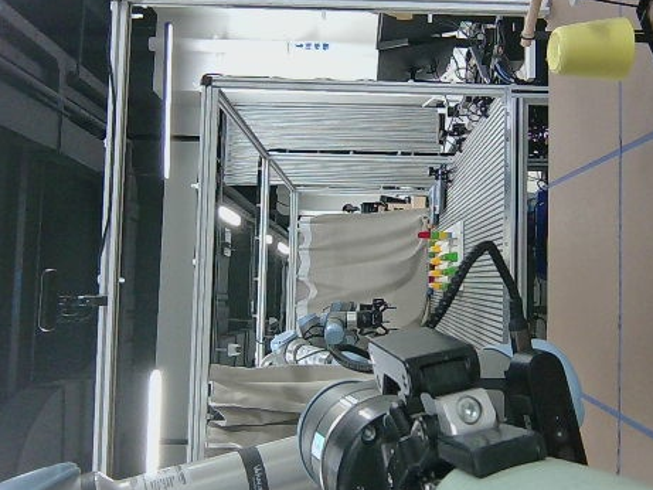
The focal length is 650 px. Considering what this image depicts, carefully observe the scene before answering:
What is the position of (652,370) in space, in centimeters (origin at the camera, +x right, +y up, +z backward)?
(43.7, -16.8, -84.9)

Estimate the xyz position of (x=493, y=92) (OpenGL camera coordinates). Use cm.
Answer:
(51.5, 47.0, -198.7)

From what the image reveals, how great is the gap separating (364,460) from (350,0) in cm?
123.9

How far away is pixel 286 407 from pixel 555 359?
1600mm

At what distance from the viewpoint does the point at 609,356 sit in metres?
1.001

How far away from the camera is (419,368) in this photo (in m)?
0.269

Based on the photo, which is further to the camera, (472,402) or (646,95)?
(646,95)

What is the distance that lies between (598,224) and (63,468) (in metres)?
0.851

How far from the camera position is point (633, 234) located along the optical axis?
914mm

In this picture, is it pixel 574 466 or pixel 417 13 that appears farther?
pixel 417 13

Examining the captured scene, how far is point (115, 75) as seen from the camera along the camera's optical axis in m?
1.406

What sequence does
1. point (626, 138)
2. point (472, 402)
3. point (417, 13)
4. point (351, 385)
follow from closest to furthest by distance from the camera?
point (472, 402)
point (351, 385)
point (626, 138)
point (417, 13)

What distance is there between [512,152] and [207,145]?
968mm

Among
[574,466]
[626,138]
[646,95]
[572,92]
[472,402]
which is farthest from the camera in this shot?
[572,92]

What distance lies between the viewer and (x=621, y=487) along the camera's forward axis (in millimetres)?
190

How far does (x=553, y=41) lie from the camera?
779mm

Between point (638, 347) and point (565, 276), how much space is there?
1.163 ft

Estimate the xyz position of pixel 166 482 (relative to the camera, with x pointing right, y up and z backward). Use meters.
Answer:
(-0.163, -0.243, -0.684)

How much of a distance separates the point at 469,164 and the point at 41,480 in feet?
7.369

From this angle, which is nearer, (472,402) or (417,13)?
(472,402)

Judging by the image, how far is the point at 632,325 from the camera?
3.004 feet

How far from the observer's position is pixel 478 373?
0.878 feet

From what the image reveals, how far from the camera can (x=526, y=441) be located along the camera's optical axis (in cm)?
22.6
